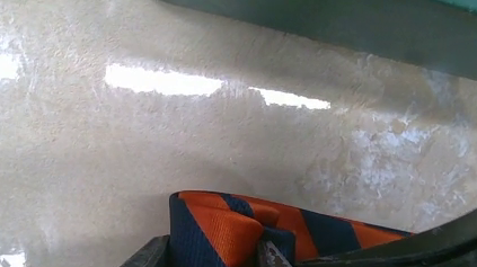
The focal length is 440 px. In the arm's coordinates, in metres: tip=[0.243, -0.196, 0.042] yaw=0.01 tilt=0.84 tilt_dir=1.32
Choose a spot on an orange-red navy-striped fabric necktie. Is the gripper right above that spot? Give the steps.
Orange-red navy-striped fabric necktie: at (219, 229)
Spot straight below the gripper: (213, 251)
Offset right in the image ≈ -0.004 m
Offset up in the image ≈ 0.011 m
Image right, in the arm's axes = (cos(yaw), sin(yaw)) = (cos(0.01), sin(0.01)) = (1.000, 0.010)
Image up, in the arm's axes = (-sin(yaw), cos(yaw)) = (-0.010, 1.000)
Move = offset right × image right + offset up × image up = -0.004 × (1.000, 0.010) + 0.011 × (-0.010, 1.000) = (-0.004, 0.011) m
Target = tip + move = (0.243, -0.196) + (-0.004, 0.011) = (0.239, -0.185) m
Length of the move = √((-0.004)² + 0.011²) = 0.012 m
Lined up (within 0.02 m)? 0.012 < 0.02, so yes
